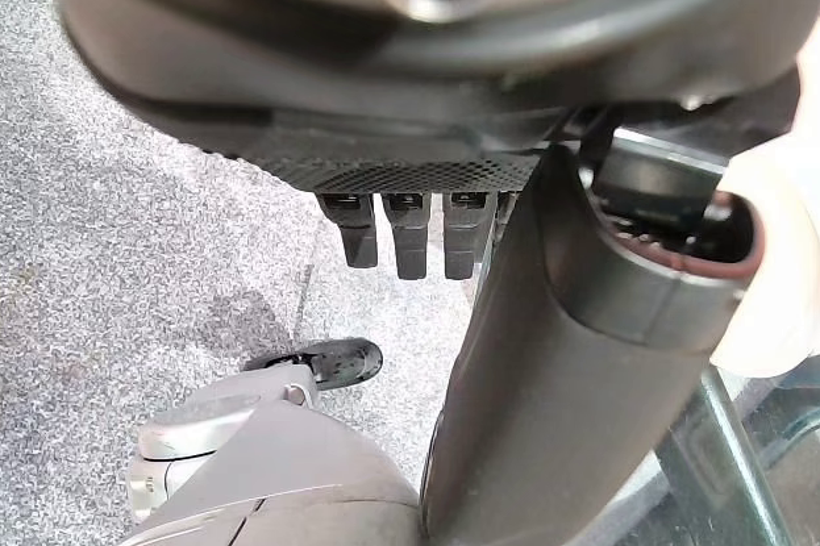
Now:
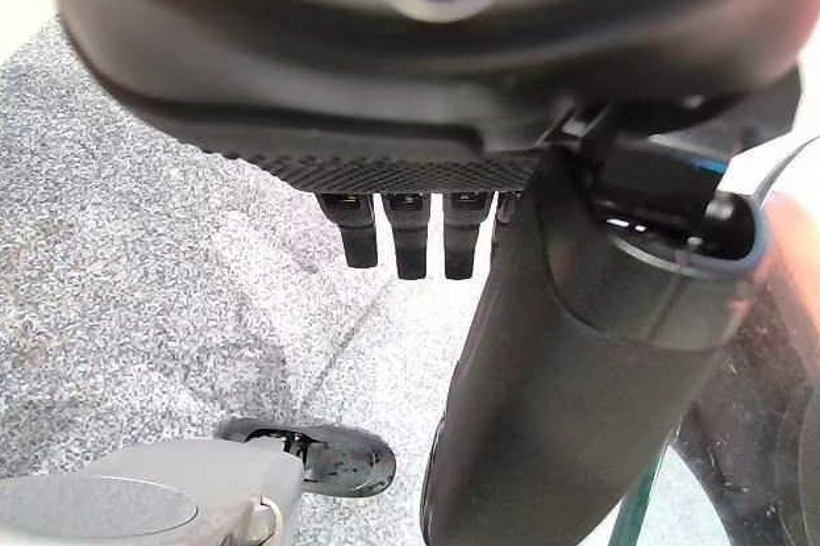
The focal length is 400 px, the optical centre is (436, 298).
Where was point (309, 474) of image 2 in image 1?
[319, 377]
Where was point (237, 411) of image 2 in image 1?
[248, 356]
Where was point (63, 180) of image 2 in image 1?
[9, 228]
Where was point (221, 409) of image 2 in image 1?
[236, 359]
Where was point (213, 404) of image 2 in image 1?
[228, 358]
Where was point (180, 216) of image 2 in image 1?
[122, 221]
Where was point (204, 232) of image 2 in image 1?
[149, 228]
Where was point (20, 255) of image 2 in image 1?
[13, 303]
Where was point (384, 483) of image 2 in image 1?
[377, 366]
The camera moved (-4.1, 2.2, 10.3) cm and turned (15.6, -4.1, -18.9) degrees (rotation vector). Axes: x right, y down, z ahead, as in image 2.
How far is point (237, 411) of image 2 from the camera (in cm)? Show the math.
Same point in image 1: (248, 356)
Lens distortion: small
Without the rotation = (248, 356) rotated by (-15.6, 4.1, 18.9) degrees = (245, 405)
Parallax in x = 245 - 237 = 8 px, too small to triangulate
Estimated depth ≈ 41.8 cm
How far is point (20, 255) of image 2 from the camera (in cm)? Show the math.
Same point in image 1: (13, 303)
Lens distortion: small
Without the rotation = (13, 303) rotated by (-15.6, 4.1, 18.9) degrees = (73, 283)
Parallax in x = 73 - 20 = 53 px
Pixels from centre = 73 - 436 = -363 px
Depth = (focal length * move right - pixels from centre * move ahead) / parallax = (400 * (-4.1) - (-363) * 10.3) / 53 = (-1640 - (-3738.9)) / 53 = 2098.9 / 53 = 39.6 cm
